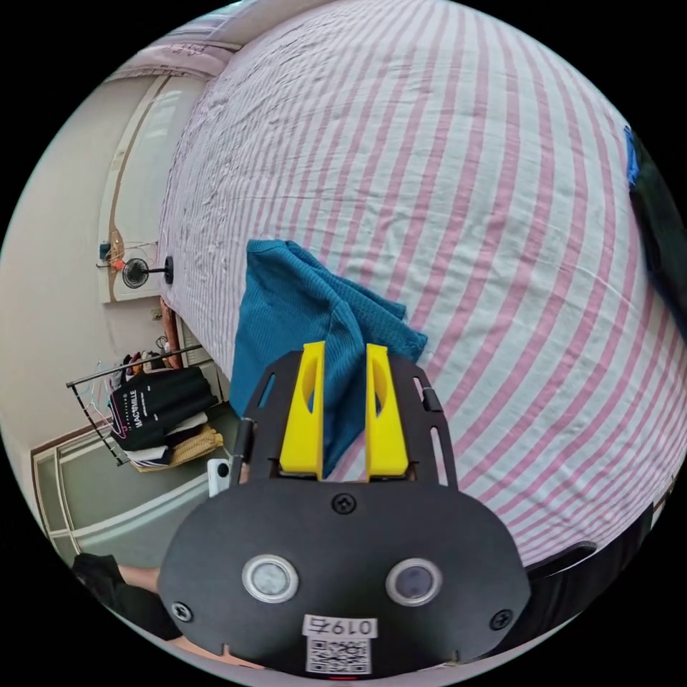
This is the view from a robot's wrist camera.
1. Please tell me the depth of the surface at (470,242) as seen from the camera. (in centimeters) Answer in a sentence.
The surface at (470,242) lies at roughly 17.0 cm from the camera.
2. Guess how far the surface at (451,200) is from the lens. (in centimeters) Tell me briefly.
The surface at (451,200) sits 16.7 cm from the camera.
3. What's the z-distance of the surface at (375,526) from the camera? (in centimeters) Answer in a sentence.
The photo places the surface at (375,526) at a depth of 4.0 cm.
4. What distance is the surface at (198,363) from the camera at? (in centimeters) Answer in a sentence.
From the lens, the surface at (198,363) is about 129.8 cm away.
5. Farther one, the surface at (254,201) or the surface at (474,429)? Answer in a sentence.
In this photo, of the surface at (254,201) and the surface at (474,429), the more distant one is the surface at (254,201).
